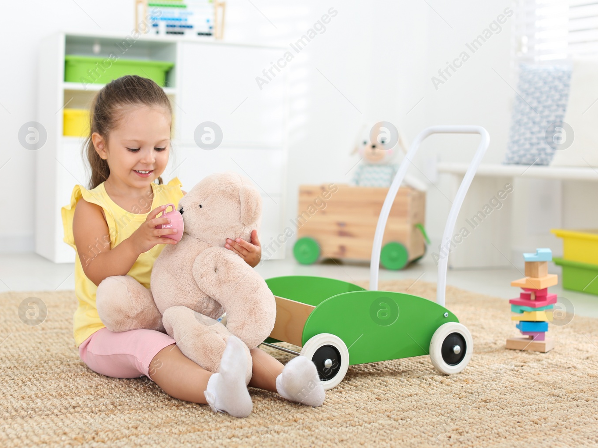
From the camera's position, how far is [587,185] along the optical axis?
2336 mm

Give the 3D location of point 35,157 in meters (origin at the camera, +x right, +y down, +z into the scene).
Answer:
(-1.02, -0.26, 2.56)

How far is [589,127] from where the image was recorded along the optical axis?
204 centimetres

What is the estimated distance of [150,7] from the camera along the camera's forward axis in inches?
98.2

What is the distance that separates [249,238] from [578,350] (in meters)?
0.73

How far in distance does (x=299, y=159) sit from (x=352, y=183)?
19.1 inches

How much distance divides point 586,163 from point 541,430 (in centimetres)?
137

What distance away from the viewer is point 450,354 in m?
1.11

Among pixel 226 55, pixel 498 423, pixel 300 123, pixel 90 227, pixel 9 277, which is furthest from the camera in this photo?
pixel 300 123

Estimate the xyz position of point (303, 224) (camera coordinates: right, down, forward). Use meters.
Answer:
(0.02, 0.00, 2.48)

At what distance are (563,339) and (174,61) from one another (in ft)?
5.55

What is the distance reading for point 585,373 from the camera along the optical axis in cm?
114

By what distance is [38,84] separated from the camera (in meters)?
2.54

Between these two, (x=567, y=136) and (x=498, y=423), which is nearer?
(x=498, y=423)

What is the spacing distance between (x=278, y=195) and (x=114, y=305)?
1.62m

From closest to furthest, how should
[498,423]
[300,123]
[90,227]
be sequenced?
[498,423]
[90,227]
[300,123]

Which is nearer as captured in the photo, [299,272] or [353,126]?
[299,272]

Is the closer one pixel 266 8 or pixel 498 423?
pixel 498 423

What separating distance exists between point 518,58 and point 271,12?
1.05 meters

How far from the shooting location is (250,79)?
2486 mm

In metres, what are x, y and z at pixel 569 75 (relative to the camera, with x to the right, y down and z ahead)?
(0.90, -0.50, 2.21)

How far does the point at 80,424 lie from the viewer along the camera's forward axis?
32.9 inches

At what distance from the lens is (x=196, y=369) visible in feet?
2.99
